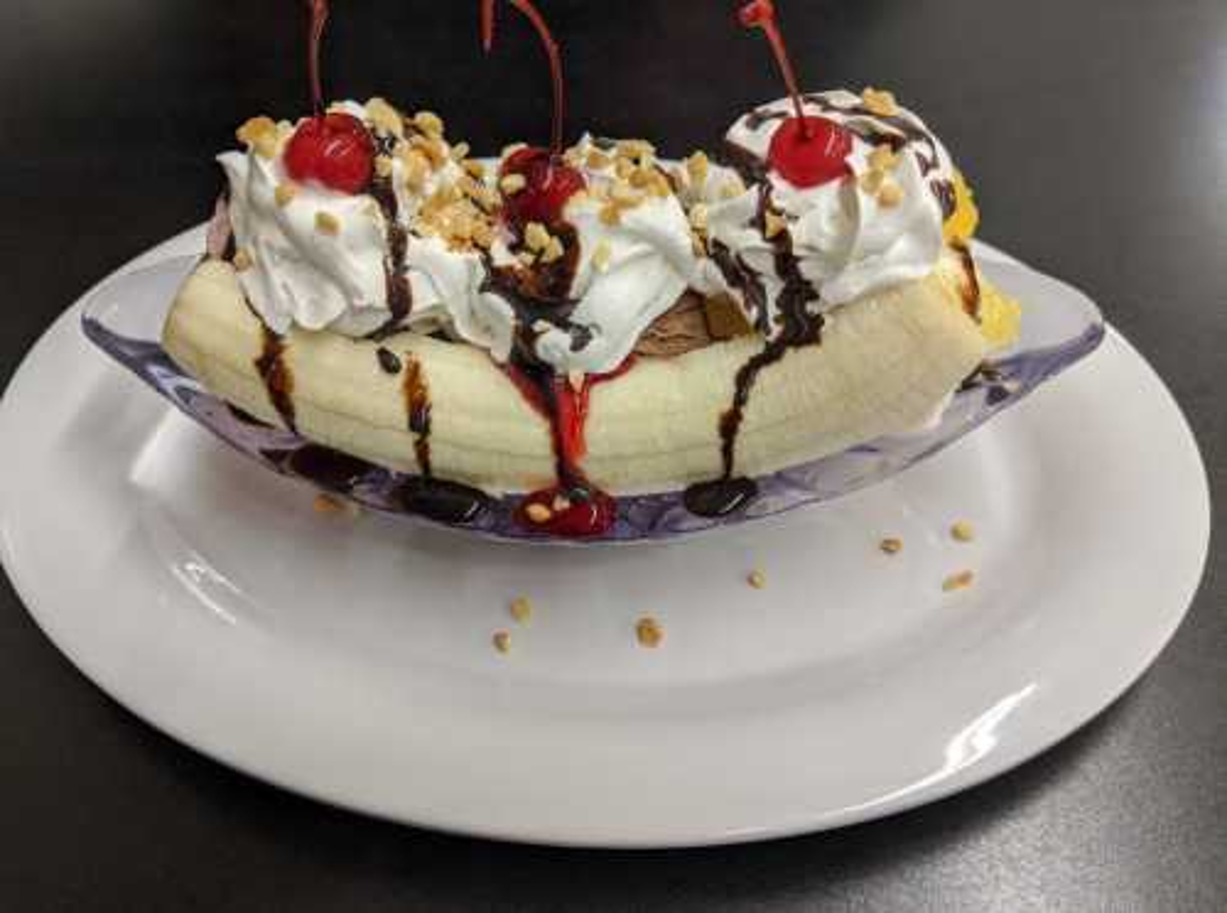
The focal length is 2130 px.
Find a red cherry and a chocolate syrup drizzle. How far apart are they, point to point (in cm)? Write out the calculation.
Red cherry: pixel (332, 153), depth ~ 44.2 cm
Chocolate syrup drizzle: pixel (774, 352), depth ~ 45.6 cm
Offset across the image ~ 10.1 cm
Depth offset = 45.6 - 44.2 = 1.4 cm
Distance = sqrt(offset across the image**2 + depth offset**2) = sqrt(10.1**2 + 1.4**2) = 10.2 cm
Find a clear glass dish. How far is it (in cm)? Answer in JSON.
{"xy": [656, 511], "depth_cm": 46.1}
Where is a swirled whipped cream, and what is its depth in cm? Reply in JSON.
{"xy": [825, 214], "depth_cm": 44.4}
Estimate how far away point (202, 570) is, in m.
0.464
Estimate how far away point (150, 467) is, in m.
0.489
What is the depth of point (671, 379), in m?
0.455
